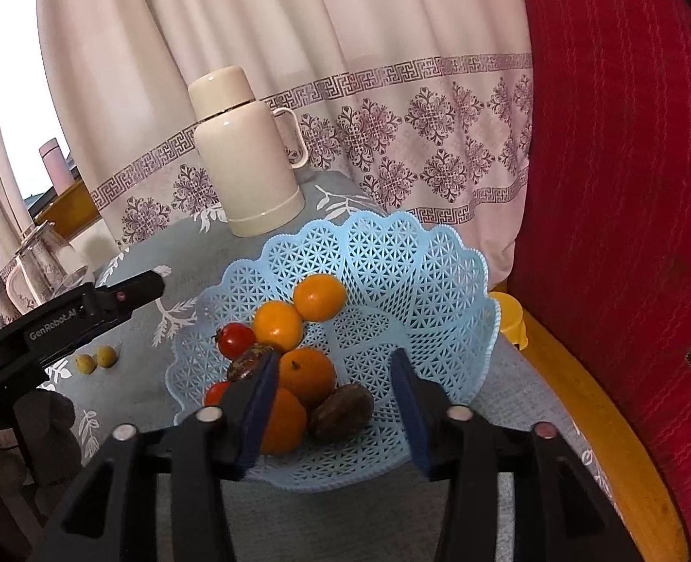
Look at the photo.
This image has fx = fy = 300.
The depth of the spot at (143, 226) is 0.584m.
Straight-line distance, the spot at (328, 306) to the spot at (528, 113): 0.951m.
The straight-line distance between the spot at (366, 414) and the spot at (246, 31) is 0.689m.
